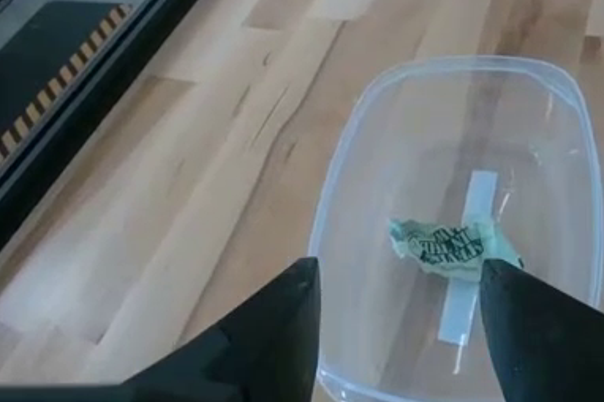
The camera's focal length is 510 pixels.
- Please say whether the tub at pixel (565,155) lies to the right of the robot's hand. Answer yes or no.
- yes
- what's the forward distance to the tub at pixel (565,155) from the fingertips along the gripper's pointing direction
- 13.1 cm
